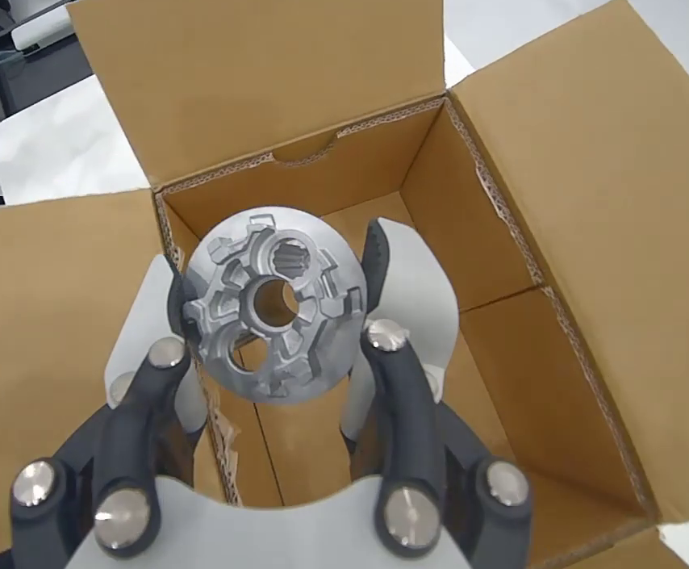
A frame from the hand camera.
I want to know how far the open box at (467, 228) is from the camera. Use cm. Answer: The distance from the camera to the open box at (467, 228) is 32.8 cm.
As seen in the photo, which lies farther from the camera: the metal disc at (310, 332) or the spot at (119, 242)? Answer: Of the metal disc at (310, 332) and the spot at (119, 242), the camera is farther from the spot at (119, 242).
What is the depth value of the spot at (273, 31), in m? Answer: The distance between the lens and the spot at (273, 31) is 0.220 m.
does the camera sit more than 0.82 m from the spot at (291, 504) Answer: No
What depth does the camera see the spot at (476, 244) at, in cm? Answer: The spot at (476, 244) sits 32.7 cm from the camera.
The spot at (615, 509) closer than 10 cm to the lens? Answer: No
